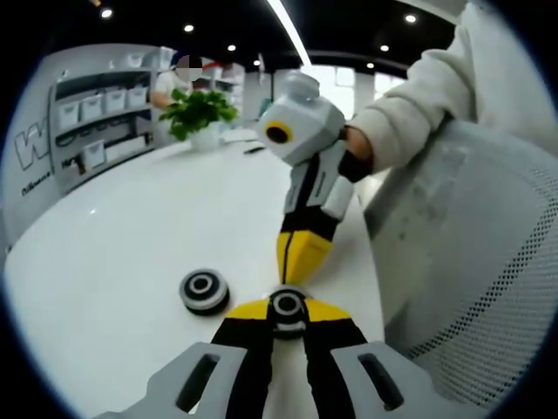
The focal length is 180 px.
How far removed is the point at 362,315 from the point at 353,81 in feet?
18.744

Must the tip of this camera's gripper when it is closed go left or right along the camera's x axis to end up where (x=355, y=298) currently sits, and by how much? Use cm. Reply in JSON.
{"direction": "right", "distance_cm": 6.0}

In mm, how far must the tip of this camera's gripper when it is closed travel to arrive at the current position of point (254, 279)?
60

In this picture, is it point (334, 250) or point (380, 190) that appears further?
point (380, 190)

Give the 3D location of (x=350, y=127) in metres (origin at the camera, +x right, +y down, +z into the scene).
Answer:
(0.075, -0.097, 0.183)

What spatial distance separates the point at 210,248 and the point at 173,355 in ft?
0.429

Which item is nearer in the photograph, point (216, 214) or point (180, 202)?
point (216, 214)

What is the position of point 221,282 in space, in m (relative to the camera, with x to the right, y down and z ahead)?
(-0.052, 0.056, 0.140)

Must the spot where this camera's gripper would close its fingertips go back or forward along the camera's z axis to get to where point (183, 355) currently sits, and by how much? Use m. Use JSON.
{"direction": "back", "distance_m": 0.067}

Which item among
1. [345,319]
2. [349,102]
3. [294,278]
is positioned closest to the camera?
[345,319]

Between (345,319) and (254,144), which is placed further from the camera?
(254,144)

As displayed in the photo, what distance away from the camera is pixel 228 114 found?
68.6 cm

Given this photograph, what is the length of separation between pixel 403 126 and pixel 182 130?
785 mm

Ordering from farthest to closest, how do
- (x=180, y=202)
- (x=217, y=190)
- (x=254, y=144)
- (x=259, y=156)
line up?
(x=254, y=144)
(x=259, y=156)
(x=217, y=190)
(x=180, y=202)

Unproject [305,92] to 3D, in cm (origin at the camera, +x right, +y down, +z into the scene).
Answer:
(1.9, -11.0, 14.2)

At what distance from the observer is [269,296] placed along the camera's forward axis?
4.92 inches

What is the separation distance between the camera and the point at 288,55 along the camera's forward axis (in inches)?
147.78

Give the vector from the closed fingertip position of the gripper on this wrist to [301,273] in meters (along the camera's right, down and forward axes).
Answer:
(0.010, -0.011, 0.028)

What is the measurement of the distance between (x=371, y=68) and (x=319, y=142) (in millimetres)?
5851

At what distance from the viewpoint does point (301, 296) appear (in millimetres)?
129

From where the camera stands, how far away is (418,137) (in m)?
0.184

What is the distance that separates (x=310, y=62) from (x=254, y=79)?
1714 mm

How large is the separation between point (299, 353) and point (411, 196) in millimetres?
230

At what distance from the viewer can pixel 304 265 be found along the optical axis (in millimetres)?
143

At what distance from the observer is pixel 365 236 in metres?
0.224

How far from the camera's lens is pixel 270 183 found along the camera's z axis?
37.7 cm

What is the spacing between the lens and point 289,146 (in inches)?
6.82
